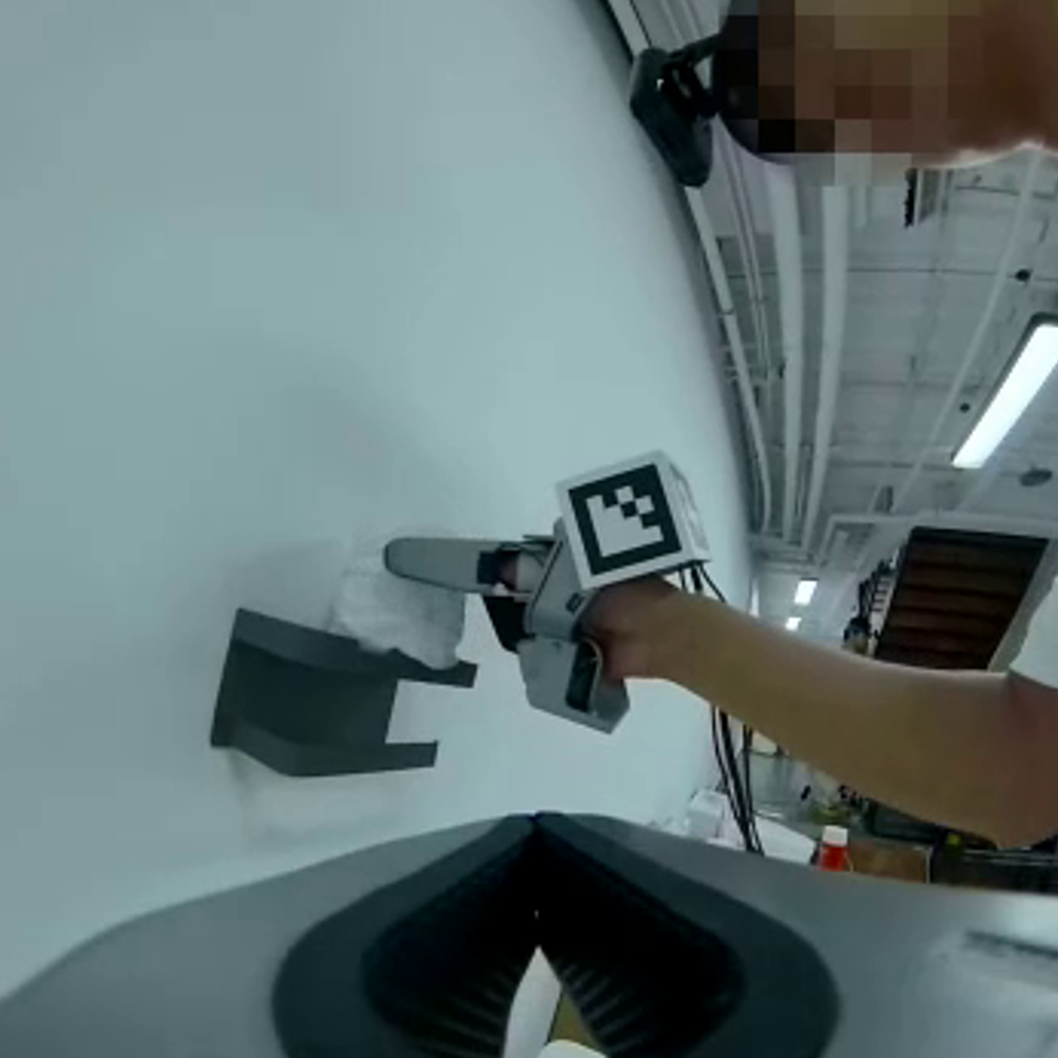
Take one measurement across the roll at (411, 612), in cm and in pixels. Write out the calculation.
Actual size ≈ 8.8 cm
Endpoints: (340, 589), (462, 629)
Size in pixels = √((462 − 340)² + (629 − 589)²) = 128 px
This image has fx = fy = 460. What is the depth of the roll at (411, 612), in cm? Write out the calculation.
Depth = focal length × actual size / size in pixels = 460 × 8.8 / 128 = 31.6 cm
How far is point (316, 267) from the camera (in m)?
0.291
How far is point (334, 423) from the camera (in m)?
0.333
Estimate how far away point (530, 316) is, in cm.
55.1
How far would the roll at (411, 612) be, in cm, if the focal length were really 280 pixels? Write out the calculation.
Depth = focal length × actual size / size in pixels = 280 × 8.8 / 128 = 19.2 cm
